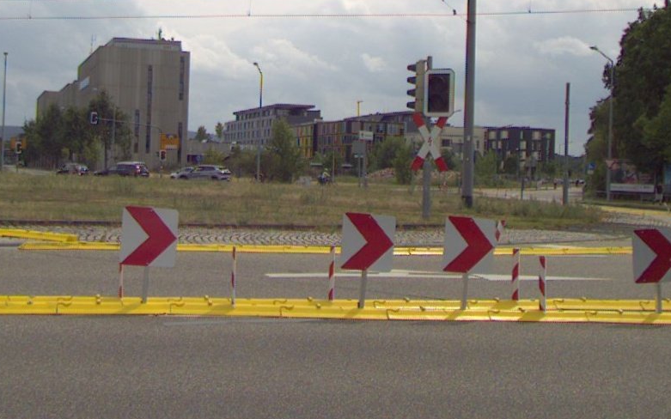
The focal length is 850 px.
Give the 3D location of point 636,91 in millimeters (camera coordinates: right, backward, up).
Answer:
(24109, -72569, 9360)

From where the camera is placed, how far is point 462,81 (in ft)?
89.2

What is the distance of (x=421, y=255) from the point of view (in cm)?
1312

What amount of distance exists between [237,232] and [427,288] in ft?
16.5

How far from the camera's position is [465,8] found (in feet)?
88.7

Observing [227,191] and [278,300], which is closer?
[278,300]

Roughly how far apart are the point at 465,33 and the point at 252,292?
778 inches

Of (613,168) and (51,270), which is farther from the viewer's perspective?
(613,168)

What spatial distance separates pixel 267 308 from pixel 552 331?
8.42 ft

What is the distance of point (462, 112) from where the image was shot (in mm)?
27185

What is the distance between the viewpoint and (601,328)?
8249 mm

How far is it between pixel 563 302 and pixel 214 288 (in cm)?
357

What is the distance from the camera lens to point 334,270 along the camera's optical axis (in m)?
7.84

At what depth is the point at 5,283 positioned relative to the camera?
8617 mm

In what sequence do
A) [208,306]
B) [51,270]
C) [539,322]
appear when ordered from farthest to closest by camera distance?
[51,270] → [539,322] → [208,306]

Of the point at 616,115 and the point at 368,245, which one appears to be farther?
the point at 616,115

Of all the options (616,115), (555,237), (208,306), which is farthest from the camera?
(616,115)

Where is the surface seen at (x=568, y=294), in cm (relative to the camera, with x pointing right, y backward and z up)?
(261, -1021, -91)

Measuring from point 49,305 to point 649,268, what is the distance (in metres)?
5.72

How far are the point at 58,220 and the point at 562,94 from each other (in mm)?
19889

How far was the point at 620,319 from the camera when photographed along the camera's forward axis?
8.58 metres

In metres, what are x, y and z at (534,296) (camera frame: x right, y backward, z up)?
(1.86, -8.48, -0.79)

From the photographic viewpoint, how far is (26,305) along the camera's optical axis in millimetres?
7231
